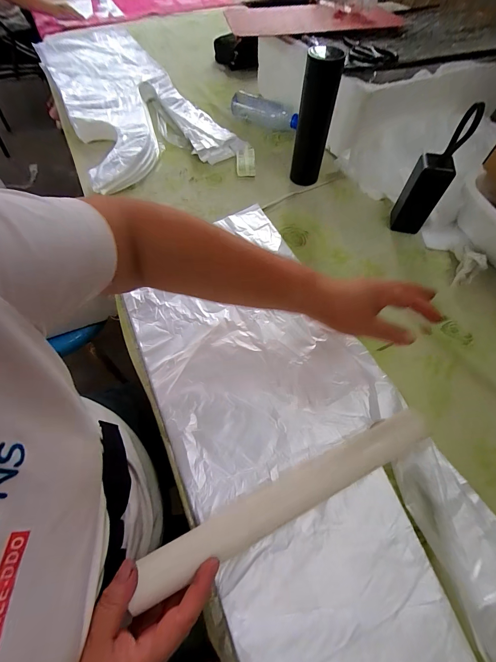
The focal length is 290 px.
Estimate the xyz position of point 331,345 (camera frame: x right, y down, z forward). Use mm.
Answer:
(127, 23, 439)

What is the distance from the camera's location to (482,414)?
40.7cm

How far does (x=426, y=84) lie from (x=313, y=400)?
0.698 m

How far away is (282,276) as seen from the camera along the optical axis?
30.6 cm

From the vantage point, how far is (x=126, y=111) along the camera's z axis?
729 mm

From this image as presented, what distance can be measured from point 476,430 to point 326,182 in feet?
1.841

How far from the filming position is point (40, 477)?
0.694ft

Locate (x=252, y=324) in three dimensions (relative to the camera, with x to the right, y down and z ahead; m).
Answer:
(0.007, -0.010, 0.457)

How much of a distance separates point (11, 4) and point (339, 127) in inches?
64.40

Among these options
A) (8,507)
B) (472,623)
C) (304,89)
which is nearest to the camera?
(8,507)

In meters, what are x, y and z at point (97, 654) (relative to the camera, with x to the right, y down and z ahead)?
(-0.117, 0.253, 0.224)

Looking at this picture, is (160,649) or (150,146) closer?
(160,649)

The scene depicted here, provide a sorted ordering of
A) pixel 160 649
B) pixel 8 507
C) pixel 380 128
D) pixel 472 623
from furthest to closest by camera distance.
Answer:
pixel 380 128 → pixel 472 623 → pixel 160 649 → pixel 8 507

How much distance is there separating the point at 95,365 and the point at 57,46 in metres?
1.133

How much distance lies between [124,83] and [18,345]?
996 mm

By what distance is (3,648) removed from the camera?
0.170 meters

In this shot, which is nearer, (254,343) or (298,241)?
(254,343)

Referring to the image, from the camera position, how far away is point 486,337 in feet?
1.550

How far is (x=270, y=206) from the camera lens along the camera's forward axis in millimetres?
619

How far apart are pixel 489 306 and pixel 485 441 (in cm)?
24.3

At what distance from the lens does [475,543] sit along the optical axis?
315 millimetres

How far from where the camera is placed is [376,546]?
1.023 ft

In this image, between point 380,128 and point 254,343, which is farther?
point 380,128
